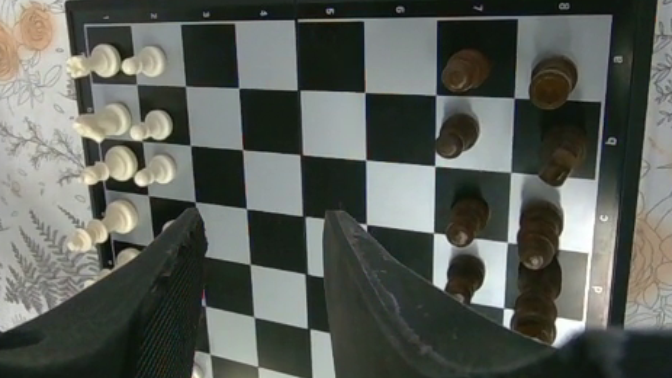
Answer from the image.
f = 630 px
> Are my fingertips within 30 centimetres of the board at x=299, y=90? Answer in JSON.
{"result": true}
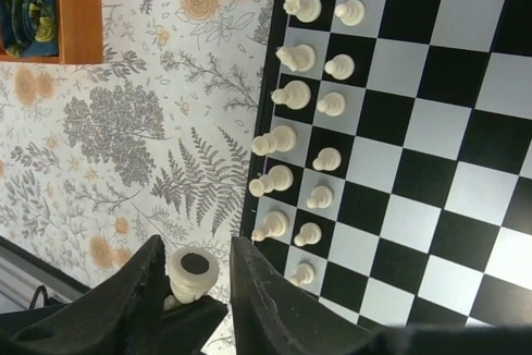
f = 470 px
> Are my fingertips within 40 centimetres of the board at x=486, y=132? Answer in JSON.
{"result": true}
